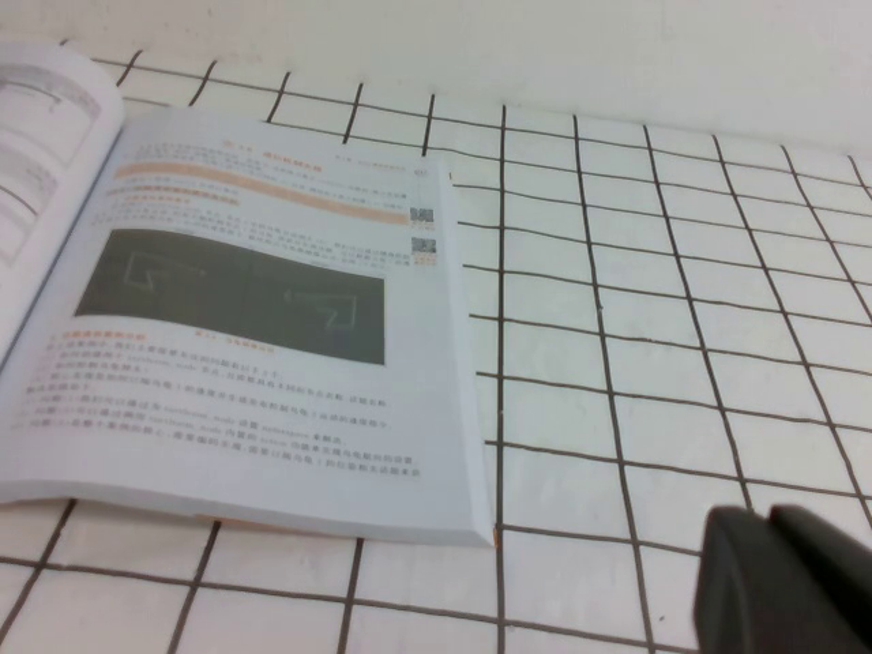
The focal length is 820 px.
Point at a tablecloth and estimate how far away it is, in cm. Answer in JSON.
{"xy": [654, 342], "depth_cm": 39.1}
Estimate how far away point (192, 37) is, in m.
0.546
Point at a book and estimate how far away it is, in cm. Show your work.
Location: (245, 342)
Edge pixels: (36, 300), (465, 343)
Apparent size = √((465 − 36)² + (343 − 300)²) = 431 px
Real size ≈ 17.7 cm
Depth = focal length × real size ÷ apparent size = 820 × 17.7 ÷ 431 = 33.7 cm
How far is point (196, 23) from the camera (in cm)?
54.0
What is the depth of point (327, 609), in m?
0.261
